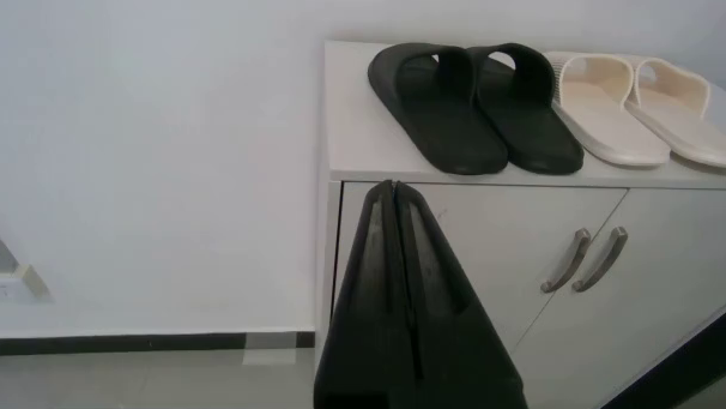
<question>Pick the farther one: the surface at (140,264) or the surface at (497,282).
A) the surface at (140,264) B) the surface at (497,282)</question>
<answer>A</answer>
<question>Measure the straight-line distance from the surface at (201,90) to the surface at (88,206).
A) 30.7 cm B) 15.3 cm</question>
<answer>A</answer>
<question>How far is the surface at (201,90) from where the picture was taken?
A) 209.4 cm B) 55.1 cm C) 28.2 cm D) 107.4 cm</question>
<answer>B</answer>
<question>Can you tell how far the surface at (31,337) is from the camera?
A) 85.7 cm B) 182.1 cm</question>
<answer>A</answer>
<question>At what distance from the camera does the surface at (88,206) appear?
A) 129.0 cm B) 33.1 cm C) 65.4 cm D) 16.8 cm</question>
<answer>C</answer>
<question>Which would the camera see as farther away: the surface at (267,179) or the surface at (104,58)?
A) the surface at (104,58) B) the surface at (267,179)</question>
<answer>B</answer>
